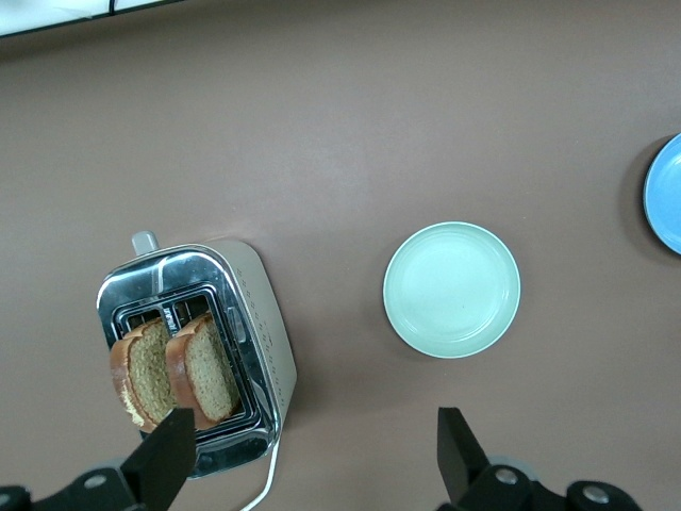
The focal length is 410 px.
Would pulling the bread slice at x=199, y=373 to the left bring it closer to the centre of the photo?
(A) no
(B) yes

A

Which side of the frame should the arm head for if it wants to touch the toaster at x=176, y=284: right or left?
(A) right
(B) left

B

